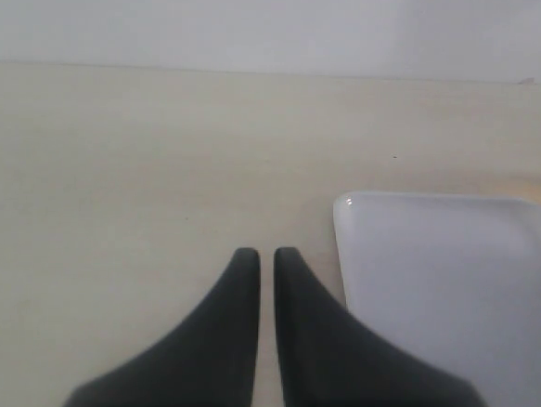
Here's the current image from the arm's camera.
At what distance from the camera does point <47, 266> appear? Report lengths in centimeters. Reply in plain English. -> Along the camera's viewing axis, point <47, 266> is 35cm out.
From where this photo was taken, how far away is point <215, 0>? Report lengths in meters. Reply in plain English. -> Point <215, 0> lies at roughly 0.54m from the camera.
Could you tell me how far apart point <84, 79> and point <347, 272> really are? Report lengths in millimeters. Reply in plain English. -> The 3D distance between point <84, 79> and point <347, 272> comes to 430mm.
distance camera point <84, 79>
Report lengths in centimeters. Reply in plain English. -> The camera is separated from point <84, 79> by 58cm.
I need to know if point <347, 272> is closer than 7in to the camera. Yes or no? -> No.
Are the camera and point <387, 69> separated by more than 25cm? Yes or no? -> Yes.
